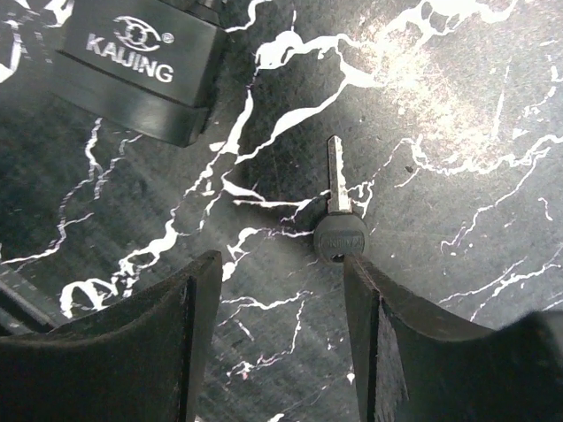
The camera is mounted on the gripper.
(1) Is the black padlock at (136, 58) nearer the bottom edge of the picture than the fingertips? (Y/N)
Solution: N
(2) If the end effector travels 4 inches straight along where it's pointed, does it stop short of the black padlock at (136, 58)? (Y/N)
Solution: N
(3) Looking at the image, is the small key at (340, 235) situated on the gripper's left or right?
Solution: right
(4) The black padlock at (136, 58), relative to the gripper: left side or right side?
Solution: left
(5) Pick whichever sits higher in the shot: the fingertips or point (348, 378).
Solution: the fingertips
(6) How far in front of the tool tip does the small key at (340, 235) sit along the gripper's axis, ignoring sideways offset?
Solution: 0.030 metres
